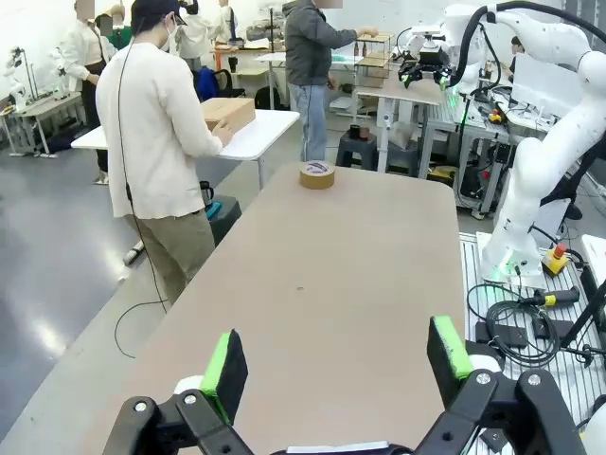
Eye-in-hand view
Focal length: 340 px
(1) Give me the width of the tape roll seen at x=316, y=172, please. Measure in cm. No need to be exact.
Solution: 11 cm.
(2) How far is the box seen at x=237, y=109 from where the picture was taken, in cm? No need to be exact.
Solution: 142 cm.
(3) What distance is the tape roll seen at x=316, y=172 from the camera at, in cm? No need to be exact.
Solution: 105 cm.
